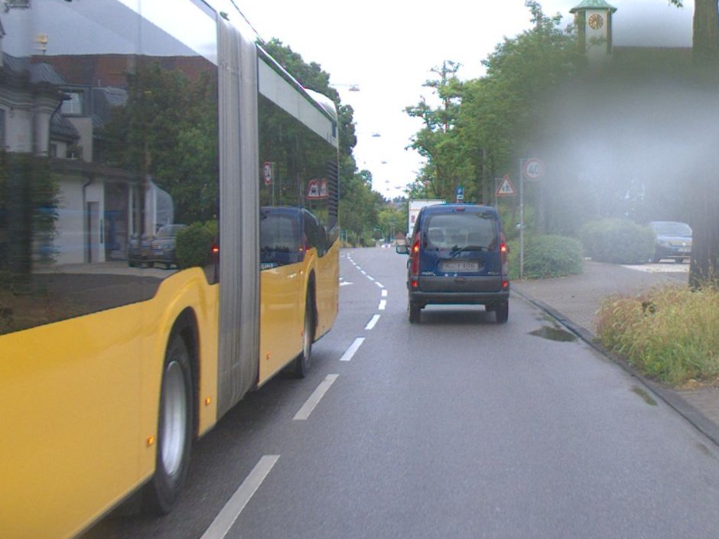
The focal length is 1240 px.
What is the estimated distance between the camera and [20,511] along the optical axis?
4370mm

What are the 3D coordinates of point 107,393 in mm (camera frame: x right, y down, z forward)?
(-1023, 482, 5266)

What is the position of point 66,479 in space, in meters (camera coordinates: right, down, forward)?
(-1.07, 0.74, 4.78)

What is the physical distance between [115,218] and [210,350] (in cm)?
181

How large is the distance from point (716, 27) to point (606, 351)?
3955mm

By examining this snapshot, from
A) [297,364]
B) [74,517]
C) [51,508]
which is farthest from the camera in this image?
[297,364]

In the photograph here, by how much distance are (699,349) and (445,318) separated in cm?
924

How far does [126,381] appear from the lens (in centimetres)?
558

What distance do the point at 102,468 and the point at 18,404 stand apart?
102 centimetres

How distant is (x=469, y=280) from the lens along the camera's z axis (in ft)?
62.1

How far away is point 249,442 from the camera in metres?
8.98

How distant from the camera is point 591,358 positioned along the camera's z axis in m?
14.2

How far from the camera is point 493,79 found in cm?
4048

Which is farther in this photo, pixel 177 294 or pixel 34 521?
pixel 177 294

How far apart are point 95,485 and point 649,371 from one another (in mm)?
7887

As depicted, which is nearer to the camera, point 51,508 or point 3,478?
point 3,478

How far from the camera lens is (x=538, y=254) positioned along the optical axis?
34.1 meters

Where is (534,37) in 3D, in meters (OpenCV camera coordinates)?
(5.15, -6.55, 36.12)

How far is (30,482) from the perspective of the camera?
437 cm

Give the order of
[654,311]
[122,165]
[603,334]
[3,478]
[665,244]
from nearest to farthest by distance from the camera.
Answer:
[3,478] → [122,165] → [654,311] → [603,334] → [665,244]

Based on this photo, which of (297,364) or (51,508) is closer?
(51,508)

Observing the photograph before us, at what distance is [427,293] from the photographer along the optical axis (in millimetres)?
18976

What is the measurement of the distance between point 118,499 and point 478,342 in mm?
11073
